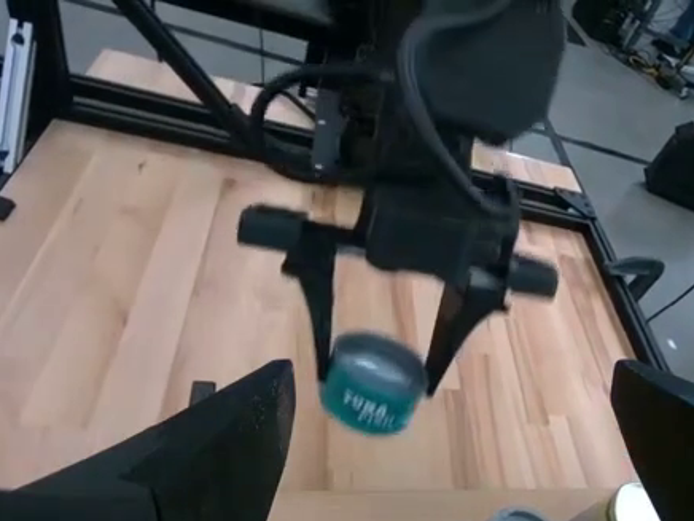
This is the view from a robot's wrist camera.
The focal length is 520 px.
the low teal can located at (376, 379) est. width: 0.056 m
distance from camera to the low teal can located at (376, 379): 0.300 m
